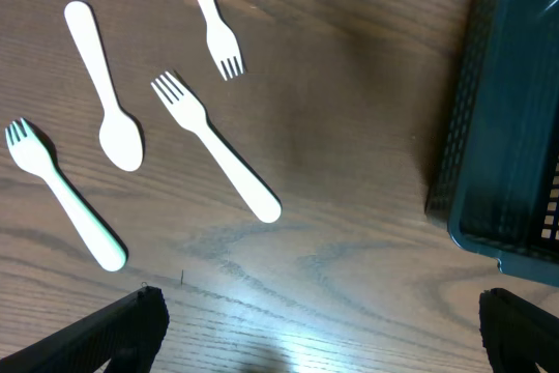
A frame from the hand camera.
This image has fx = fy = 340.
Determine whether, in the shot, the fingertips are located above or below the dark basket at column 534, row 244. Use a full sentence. The fingertips appear below the dark basket at column 534, row 244 in the shot.
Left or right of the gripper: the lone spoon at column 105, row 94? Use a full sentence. Aligning the TCP with the lone spoon at column 105, row 94 requires a shift to the left.
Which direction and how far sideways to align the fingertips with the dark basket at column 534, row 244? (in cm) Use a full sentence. The lateral move that lines the hand up with the dark basket at column 534, row 244 is 19.6 cm right.
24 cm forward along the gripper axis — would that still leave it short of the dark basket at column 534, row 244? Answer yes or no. No.
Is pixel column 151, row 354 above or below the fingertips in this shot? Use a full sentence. Pixel column 151, row 354 appears below the fingertips in the shot.
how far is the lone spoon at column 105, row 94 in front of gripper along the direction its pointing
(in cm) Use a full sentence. The along-axis distance from the fingertips to the lone spoon at column 105, row 94 works out to 23.4 cm.
